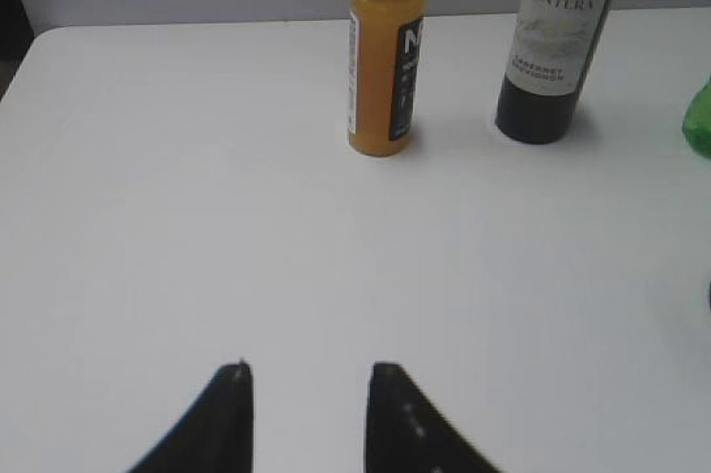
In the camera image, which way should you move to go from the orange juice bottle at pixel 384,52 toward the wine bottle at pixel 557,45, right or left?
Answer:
Right.
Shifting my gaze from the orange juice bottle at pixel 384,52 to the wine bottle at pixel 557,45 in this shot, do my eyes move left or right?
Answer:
Right.
